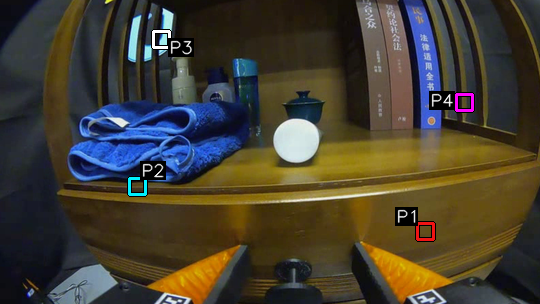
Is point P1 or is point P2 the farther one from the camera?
I'd go with point P2.
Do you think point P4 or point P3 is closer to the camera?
point P4
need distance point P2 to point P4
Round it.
They're about 42 centimetres apart.
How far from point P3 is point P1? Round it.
About 59 centimetres.
